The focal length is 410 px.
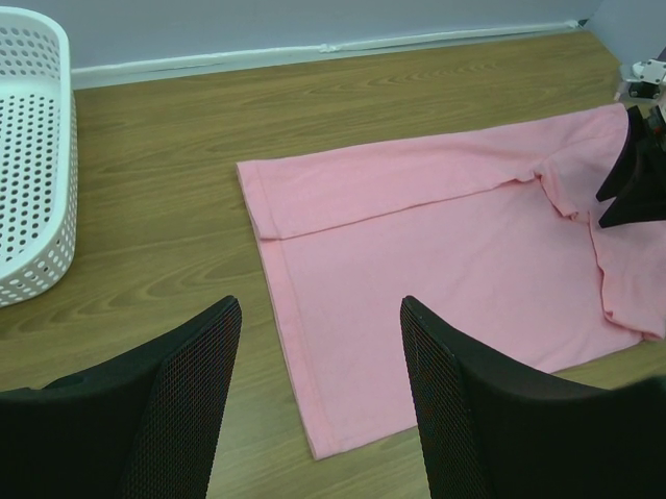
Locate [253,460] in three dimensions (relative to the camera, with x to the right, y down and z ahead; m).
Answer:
(-0.068, 0.180, 0.344)

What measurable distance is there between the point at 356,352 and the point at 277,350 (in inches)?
3.06

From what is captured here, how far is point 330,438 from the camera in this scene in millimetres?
359

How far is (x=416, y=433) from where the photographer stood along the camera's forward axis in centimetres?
37.1

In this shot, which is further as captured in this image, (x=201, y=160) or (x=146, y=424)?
(x=201, y=160)

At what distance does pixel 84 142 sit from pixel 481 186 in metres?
0.495

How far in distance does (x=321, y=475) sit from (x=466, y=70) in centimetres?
62.5

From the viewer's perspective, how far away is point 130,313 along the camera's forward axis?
392 mm

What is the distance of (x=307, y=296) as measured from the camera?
1.393 ft

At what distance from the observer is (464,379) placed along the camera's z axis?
79 millimetres

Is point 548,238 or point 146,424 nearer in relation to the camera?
point 146,424

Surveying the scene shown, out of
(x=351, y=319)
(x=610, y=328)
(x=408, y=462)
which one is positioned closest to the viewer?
(x=408, y=462)

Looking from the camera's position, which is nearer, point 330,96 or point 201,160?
point 201,160

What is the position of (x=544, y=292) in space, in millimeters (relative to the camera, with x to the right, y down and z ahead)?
(245, 49, 467)

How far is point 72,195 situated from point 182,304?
0.152 meters

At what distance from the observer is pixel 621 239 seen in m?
0.522

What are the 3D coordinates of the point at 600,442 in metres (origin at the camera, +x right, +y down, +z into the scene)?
(0.029, 0.021, 0.043)

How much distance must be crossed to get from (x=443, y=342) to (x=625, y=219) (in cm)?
50.4

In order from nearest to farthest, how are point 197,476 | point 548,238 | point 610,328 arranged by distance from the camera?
point 197,476
point 610,328
point 548,238

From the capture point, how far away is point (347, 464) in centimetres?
35.2

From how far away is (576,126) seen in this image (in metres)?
0.628

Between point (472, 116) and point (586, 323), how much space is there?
1.085 ft

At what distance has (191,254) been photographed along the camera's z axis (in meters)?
0.432
